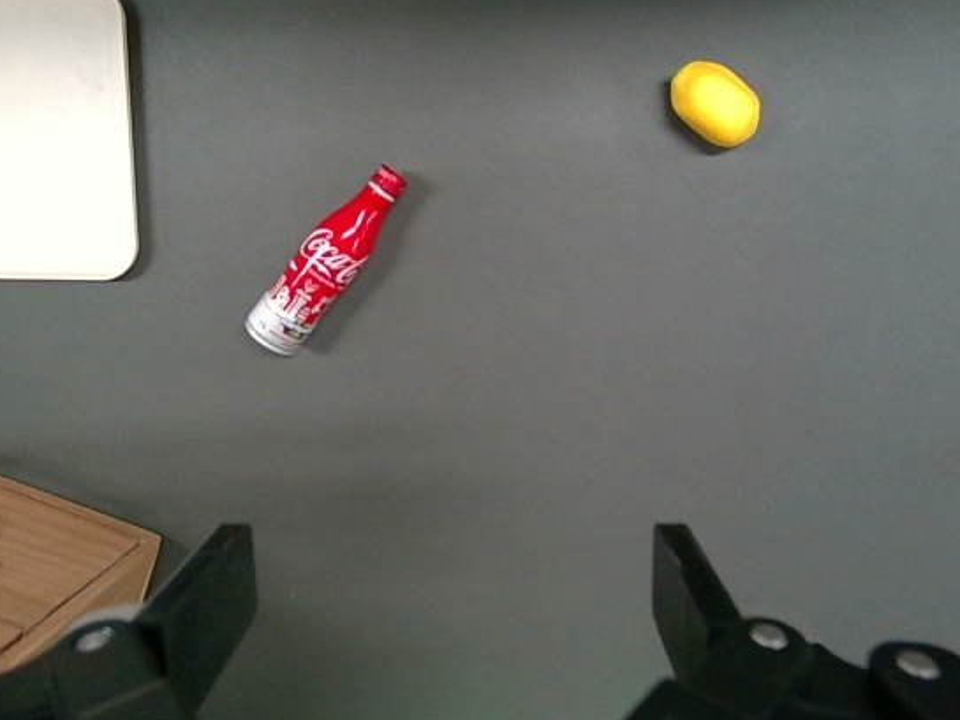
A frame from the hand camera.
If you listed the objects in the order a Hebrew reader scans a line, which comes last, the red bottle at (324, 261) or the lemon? The red bottle.
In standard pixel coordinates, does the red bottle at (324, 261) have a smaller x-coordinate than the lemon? Yes.
